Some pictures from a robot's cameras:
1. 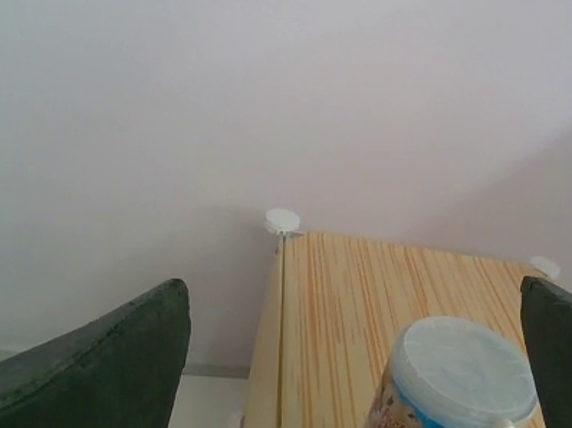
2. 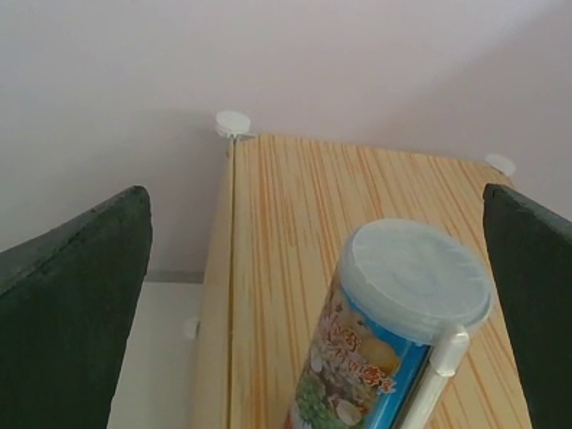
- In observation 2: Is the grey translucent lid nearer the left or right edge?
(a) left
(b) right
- b
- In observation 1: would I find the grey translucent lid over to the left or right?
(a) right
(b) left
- a
